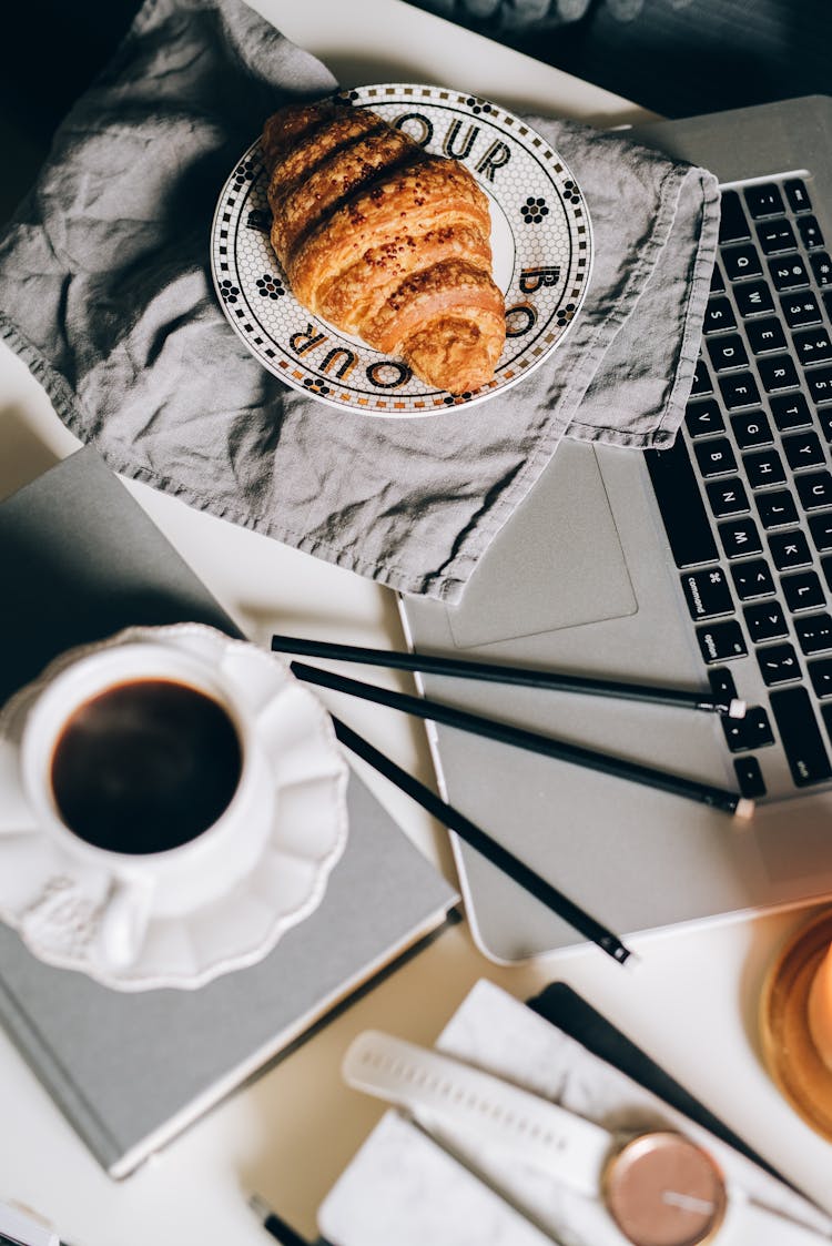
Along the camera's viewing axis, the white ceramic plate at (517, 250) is 71.1 cm out.
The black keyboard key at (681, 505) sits 71.0 cm from the camera.
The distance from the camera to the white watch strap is 61.9 cm.
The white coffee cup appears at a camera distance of 55.8 cm.
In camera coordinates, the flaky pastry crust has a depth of 68.1 cm.
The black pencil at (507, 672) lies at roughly 68.1 cm from the camera.
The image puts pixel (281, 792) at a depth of 60.4 cm.
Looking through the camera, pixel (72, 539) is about 66.4 cm away.
